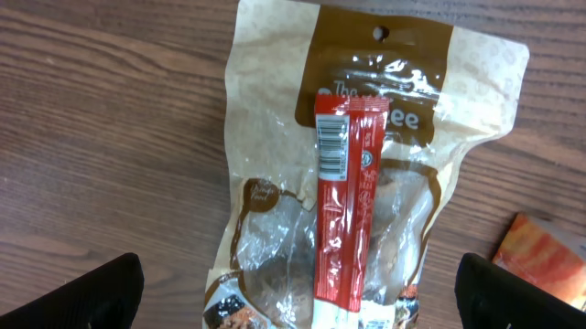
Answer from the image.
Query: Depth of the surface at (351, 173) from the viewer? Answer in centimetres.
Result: 14.6
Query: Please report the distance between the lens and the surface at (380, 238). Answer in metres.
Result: 0.166
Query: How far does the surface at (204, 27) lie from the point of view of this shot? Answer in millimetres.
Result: 167
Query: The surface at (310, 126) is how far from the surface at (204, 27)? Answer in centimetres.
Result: 8.5
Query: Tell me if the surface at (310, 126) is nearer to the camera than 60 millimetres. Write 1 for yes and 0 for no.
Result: 0
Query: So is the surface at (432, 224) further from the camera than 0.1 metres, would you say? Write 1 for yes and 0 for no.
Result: 1
